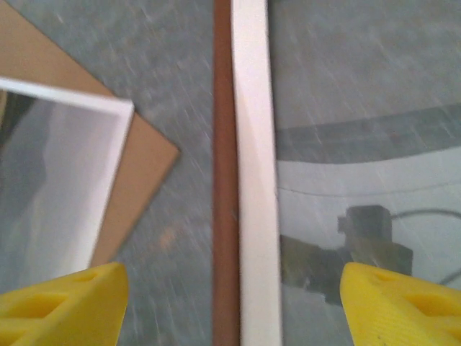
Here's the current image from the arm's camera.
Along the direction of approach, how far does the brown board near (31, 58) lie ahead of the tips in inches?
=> 11.4
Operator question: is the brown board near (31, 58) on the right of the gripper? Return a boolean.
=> false
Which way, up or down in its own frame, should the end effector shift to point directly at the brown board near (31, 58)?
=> up
